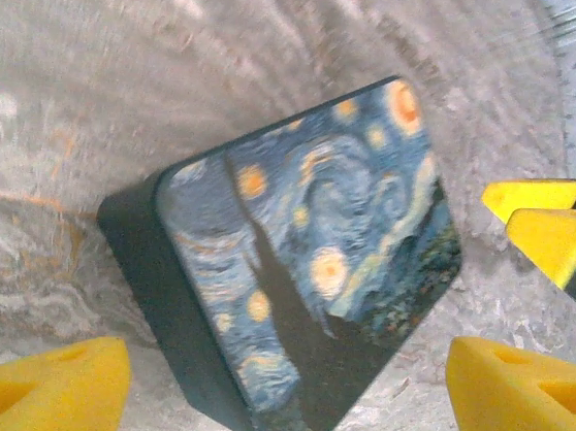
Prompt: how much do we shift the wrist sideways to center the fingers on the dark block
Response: 1 mm to the left

